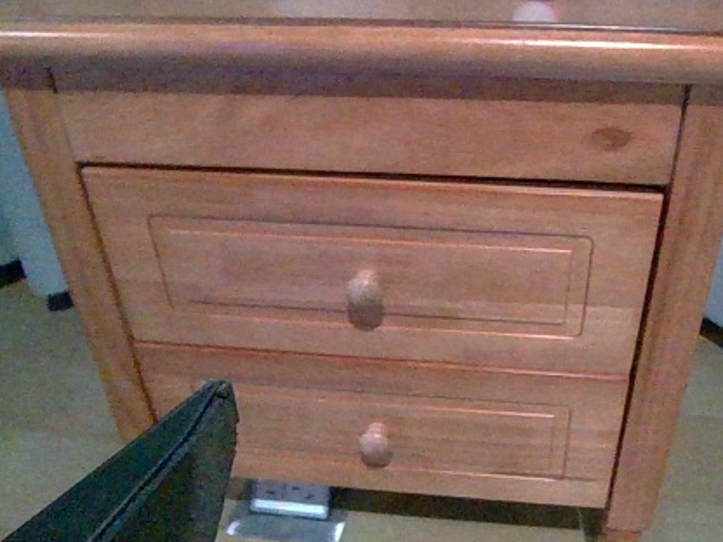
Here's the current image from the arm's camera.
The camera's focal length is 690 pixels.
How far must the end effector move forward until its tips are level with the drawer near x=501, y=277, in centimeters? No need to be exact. 31
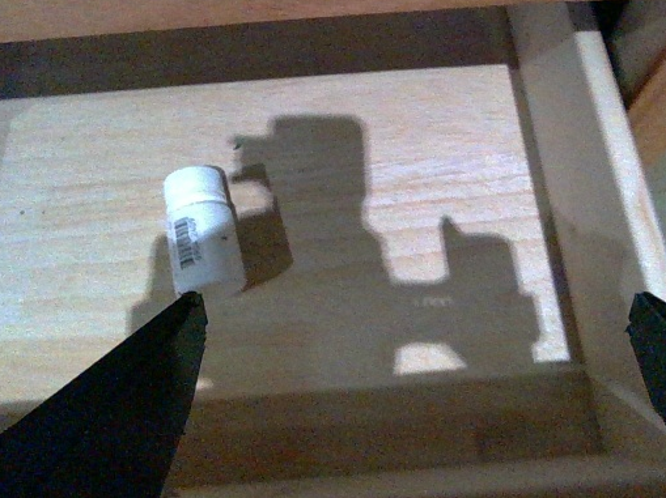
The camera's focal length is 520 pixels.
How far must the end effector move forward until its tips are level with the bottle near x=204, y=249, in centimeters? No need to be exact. 10
